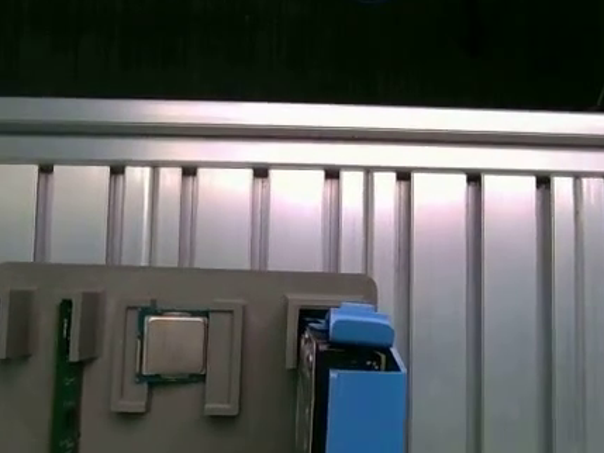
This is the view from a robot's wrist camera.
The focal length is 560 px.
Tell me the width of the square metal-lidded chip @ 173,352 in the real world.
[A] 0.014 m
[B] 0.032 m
[B]
